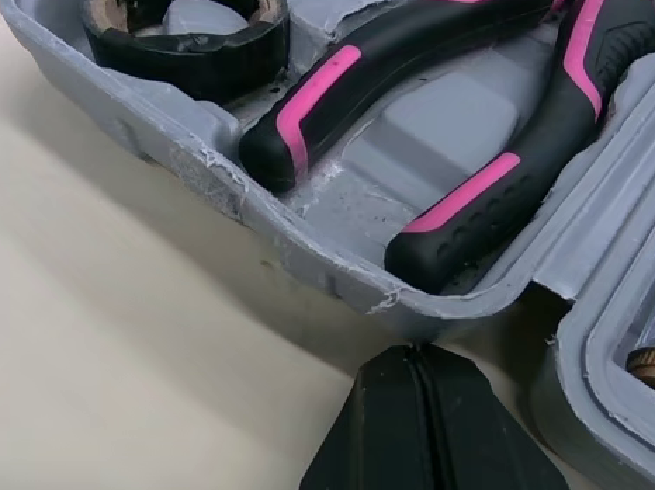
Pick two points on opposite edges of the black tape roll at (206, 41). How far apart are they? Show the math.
True span ≈ 3.9 cm
Edge pixels: (89, 41), (287, 41)
Span in pixels = 287 - 89 = 198 px
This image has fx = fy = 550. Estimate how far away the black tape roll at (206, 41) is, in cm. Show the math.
Distance from the camera = focal length · true span / span in pixels = 550 · 3.9 / 198 = 10.8 cm
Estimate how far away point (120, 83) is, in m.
0.098
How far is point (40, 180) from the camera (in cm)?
11.3
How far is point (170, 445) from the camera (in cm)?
9.1
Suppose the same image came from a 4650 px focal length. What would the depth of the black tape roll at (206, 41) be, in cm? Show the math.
Distance from the camera = focal length · true span / span in pixels = 4650 · 3.9 / 198 = 91.6 cm
